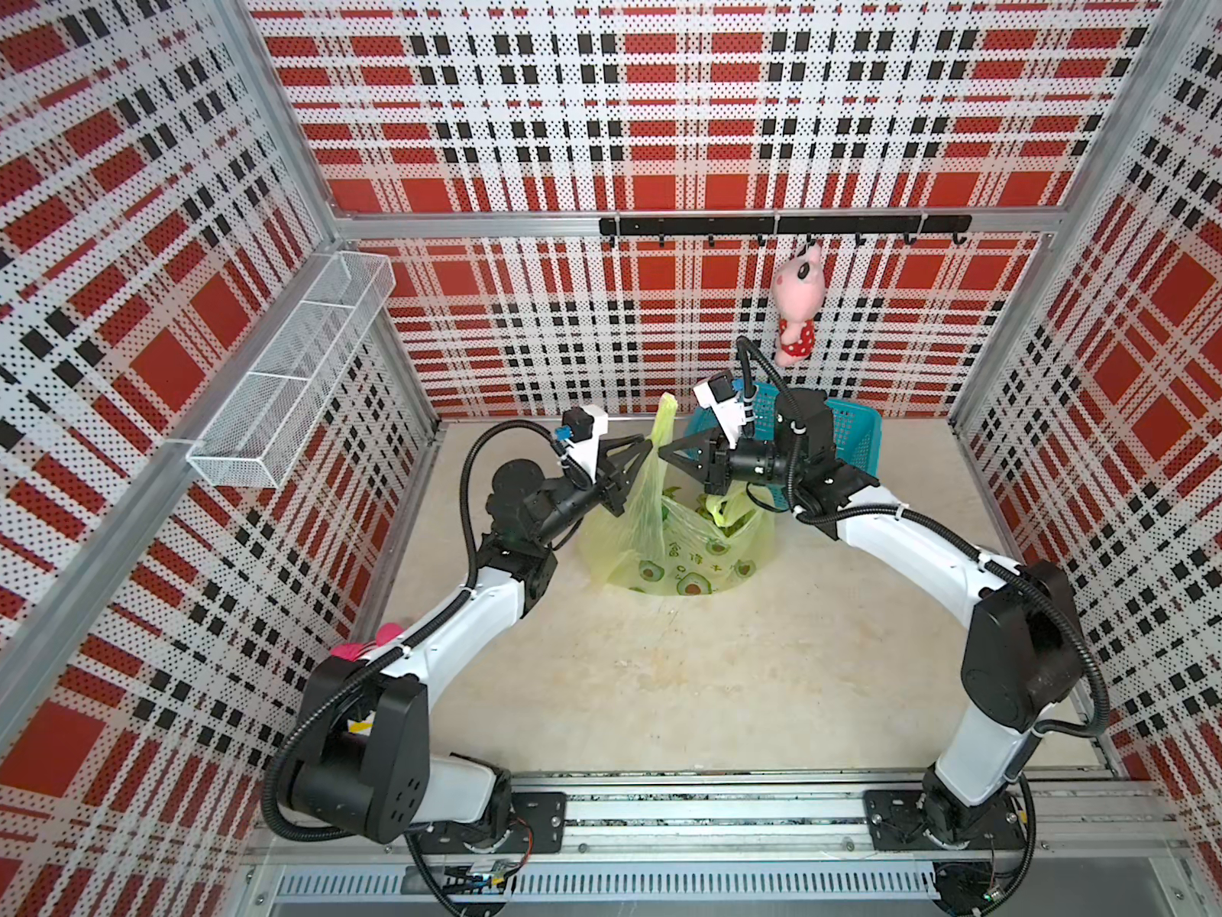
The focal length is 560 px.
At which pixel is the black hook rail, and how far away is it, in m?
(710, 226), 0.897 m
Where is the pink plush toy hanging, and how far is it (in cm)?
(799, 278), 92.0 cm
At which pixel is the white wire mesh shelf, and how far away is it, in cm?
(262, 427), 71.2 cm
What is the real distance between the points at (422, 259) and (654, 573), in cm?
67.7
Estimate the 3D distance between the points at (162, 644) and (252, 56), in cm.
74.0
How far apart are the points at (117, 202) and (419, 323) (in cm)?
51.6
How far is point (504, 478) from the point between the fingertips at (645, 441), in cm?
21.1
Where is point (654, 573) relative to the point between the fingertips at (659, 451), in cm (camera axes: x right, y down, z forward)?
-1.1, 18.9, 12.7
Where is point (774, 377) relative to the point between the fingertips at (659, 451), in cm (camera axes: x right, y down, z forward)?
12.3, -7.0, -18.1
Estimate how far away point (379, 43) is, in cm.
74.3
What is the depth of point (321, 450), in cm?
90.6
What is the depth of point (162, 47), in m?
0.63
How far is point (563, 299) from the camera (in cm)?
106.0
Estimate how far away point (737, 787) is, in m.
0.79
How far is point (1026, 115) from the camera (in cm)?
81.0
